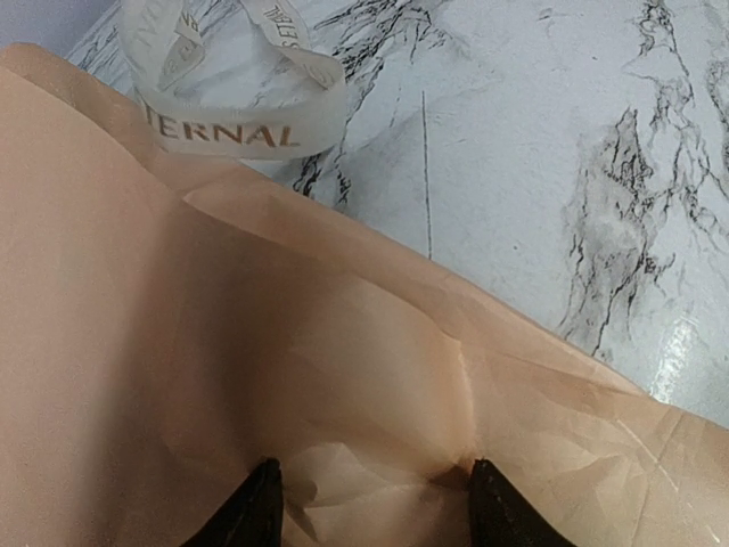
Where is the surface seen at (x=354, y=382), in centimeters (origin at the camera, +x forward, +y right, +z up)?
(9.7, -0.4, -2.6)

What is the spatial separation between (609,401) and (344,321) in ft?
0.251

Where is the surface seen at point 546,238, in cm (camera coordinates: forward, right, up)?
(11.3, 5.5, 1.3)

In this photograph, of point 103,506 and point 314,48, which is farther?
point 314,48

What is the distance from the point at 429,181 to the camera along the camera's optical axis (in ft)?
0.419

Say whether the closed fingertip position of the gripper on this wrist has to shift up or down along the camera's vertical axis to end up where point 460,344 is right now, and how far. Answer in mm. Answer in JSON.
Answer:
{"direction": "up", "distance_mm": 36}

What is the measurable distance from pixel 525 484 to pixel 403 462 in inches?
1.32

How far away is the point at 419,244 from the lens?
12.2 cm

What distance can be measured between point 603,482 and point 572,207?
0.085 meters

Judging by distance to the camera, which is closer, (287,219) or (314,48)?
(287,219)

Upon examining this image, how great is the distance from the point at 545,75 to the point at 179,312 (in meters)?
0.163

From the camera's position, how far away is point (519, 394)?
0.093m

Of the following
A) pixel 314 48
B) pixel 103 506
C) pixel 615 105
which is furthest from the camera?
pixel 314 48

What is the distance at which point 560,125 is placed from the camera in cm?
12.3

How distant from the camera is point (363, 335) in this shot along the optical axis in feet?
0.333

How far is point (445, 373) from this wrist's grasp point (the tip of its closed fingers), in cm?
3.5

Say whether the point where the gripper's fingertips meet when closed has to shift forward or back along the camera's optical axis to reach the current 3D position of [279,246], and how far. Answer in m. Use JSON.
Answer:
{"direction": "forward", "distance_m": 0.025}

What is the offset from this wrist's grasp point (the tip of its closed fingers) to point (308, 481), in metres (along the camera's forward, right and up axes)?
(0.000, -0.018, -0.001)

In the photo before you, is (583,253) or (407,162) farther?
(407,162)

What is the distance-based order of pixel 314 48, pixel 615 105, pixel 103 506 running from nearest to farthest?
pixel 103 506 → pixel 615 105 → pixel 314 48

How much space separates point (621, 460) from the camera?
80 millimetres

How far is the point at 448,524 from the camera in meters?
0.087

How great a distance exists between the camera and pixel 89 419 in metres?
0.087

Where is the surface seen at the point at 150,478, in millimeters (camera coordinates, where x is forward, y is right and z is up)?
(93, -67, -60)

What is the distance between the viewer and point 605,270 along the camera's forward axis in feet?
0.347

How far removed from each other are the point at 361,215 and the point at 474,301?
0.049 m
